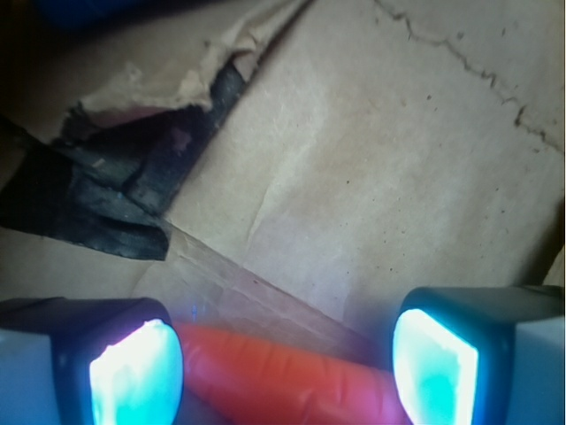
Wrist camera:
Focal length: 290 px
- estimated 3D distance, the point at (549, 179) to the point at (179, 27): 12.5 cm
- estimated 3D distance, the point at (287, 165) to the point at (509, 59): 8.4 cm
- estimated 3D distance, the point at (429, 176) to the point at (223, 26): 7.5 cm
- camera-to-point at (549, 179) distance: 8.6 cm
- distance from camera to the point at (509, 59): 8.7 cm
